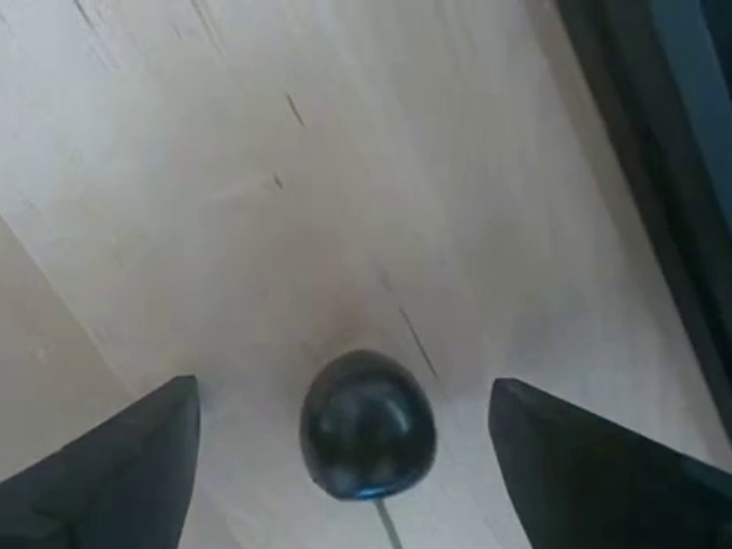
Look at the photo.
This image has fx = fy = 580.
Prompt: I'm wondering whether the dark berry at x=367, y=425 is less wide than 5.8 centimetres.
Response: yes

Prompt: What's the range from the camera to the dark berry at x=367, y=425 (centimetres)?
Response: 9.9 centimetres

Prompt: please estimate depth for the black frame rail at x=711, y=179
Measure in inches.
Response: 3.5 inches

